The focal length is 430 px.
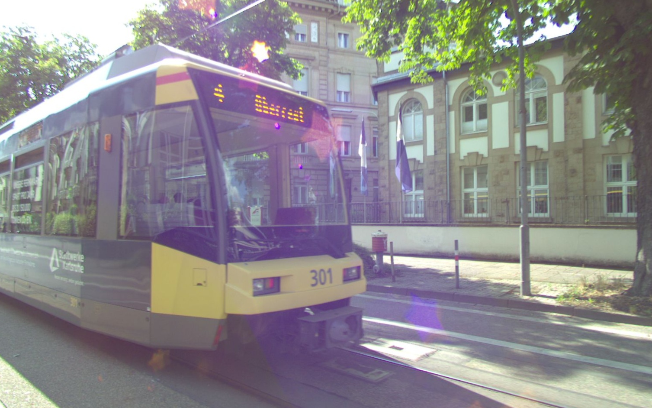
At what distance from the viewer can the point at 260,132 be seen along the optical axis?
6.17 meters

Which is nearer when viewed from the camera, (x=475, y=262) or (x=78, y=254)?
(x=78, y=254)

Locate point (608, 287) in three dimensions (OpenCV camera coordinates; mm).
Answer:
(4853, 1390, 7450)

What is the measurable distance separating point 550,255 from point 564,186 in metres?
6.52

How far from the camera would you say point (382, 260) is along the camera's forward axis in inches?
178

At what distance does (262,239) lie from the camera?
3.52 meters

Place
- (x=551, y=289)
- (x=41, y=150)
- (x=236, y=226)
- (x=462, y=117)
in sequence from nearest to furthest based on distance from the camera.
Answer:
(x=236, y=226), (x=41, y=150), (x=551, y=289), (x=462, y=117)

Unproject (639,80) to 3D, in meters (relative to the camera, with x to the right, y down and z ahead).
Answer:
(4.94, -1.89, 6.87)

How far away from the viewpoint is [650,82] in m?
6.63

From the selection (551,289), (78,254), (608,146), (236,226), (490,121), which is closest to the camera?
(236,226)

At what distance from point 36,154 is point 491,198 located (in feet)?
54.5

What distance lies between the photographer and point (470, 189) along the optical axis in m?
19.5

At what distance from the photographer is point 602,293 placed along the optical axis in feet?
23.2

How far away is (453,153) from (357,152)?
15.9 metres

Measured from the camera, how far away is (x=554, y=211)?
55.8 ft

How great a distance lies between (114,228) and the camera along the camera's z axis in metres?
4.27

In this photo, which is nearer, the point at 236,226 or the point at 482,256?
the point at 236,226

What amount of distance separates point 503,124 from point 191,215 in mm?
17218

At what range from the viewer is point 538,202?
17854 mm

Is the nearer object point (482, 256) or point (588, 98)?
point (482, 256)

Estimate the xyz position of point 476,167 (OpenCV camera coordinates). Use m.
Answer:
(6.71, -1.59, 19.34)

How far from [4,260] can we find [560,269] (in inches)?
455

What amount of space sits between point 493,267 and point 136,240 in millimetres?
9508
